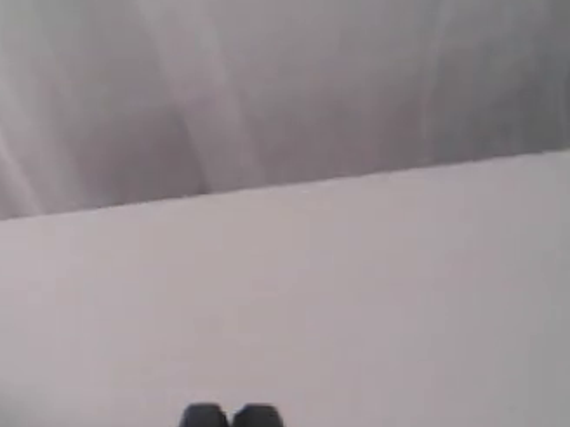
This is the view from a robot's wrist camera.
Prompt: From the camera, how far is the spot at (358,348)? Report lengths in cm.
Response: 57.4 cm

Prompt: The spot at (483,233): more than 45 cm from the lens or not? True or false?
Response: True

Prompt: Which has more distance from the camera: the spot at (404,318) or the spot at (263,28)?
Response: The spot at (263,28)

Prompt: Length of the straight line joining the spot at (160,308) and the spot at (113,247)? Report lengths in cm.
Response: 13.9 cm

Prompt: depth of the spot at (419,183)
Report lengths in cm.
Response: 77.8 cm

